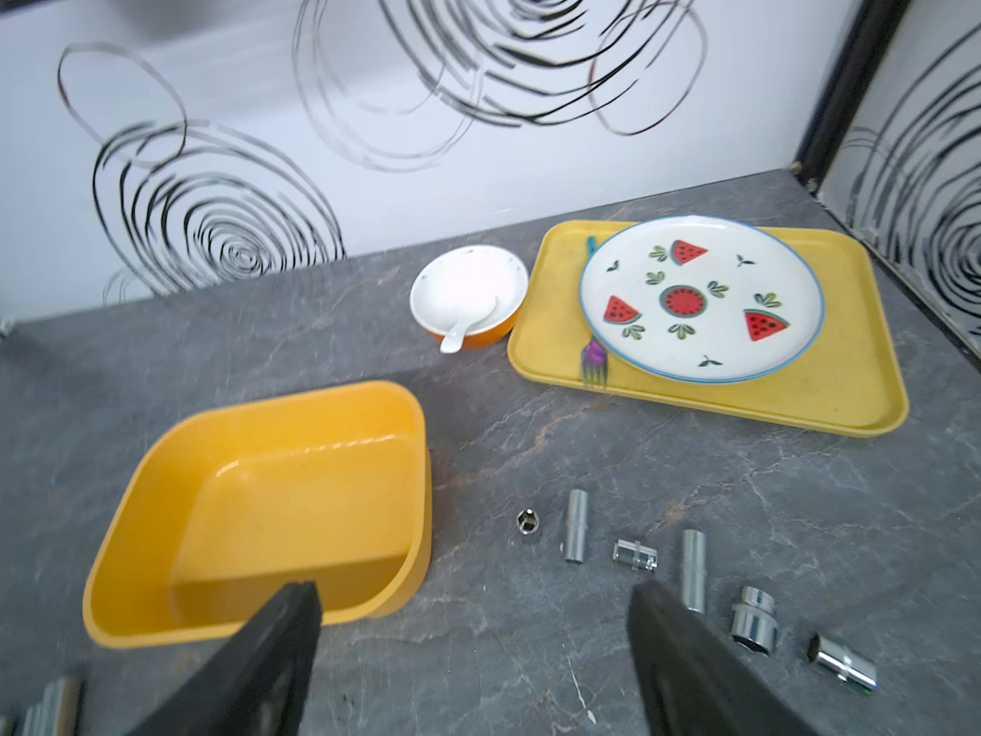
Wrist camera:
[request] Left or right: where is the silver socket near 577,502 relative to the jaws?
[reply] right
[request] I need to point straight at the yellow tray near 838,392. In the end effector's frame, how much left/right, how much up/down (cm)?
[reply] right: 29 centimeters and down: 7 centimeters
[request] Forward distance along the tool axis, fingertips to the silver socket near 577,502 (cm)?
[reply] 17 centimeters
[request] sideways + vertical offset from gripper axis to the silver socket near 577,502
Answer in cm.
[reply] right: 8 centimeters and down: 13 centimeters
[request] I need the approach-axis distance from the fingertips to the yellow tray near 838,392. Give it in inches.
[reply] 9 inches
